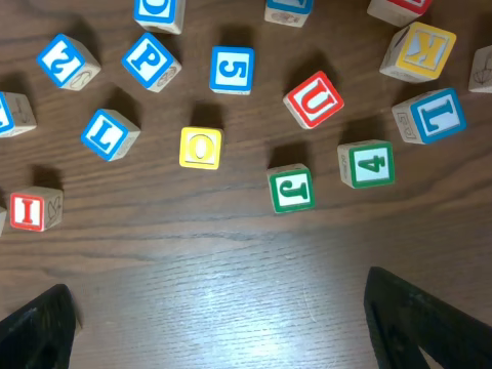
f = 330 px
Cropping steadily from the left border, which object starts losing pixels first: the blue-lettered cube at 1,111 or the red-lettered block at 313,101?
the blue-lettered cube
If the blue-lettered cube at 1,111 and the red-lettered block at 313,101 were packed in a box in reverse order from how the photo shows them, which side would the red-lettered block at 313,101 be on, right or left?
left
